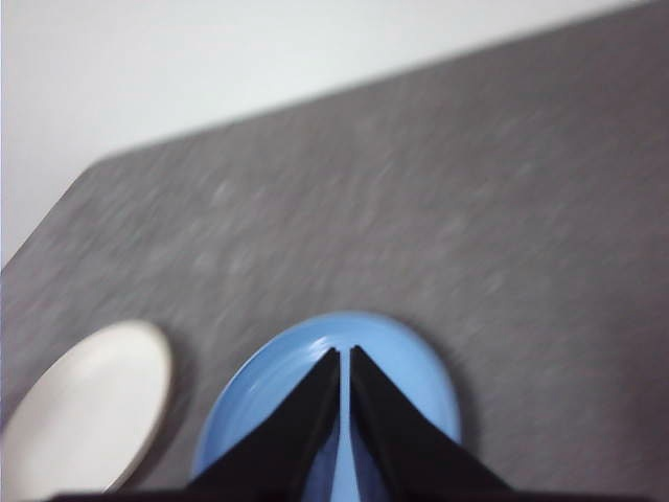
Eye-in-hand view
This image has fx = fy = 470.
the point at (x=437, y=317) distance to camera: 38 cm
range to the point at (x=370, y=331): 38 cm
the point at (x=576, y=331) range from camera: 33 cm
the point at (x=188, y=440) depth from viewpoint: 40 cm
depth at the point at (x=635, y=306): 32 cm
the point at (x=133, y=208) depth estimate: 74 cm
